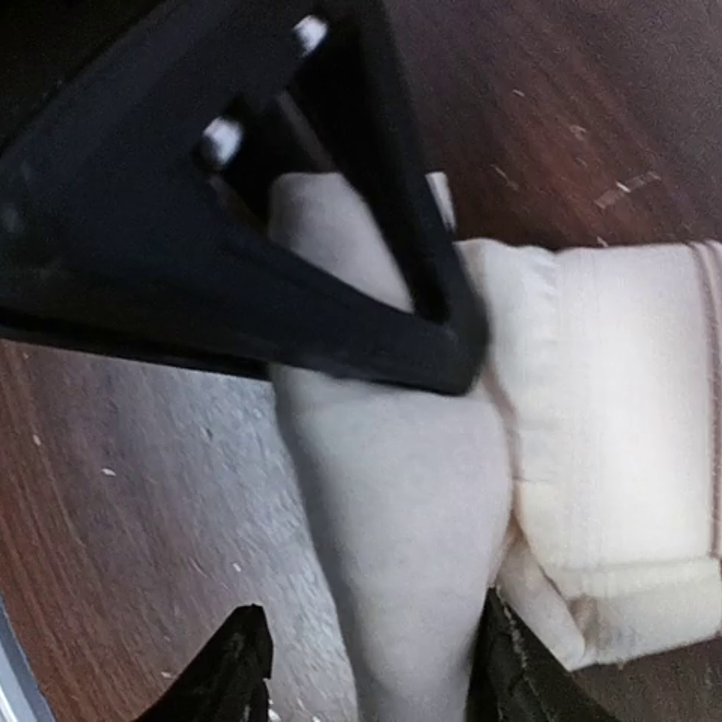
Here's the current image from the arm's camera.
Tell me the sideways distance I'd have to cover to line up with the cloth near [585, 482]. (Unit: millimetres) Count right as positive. 43
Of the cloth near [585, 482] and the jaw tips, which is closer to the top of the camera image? the cloth near [585, 482]
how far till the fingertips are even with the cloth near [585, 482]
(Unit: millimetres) 14
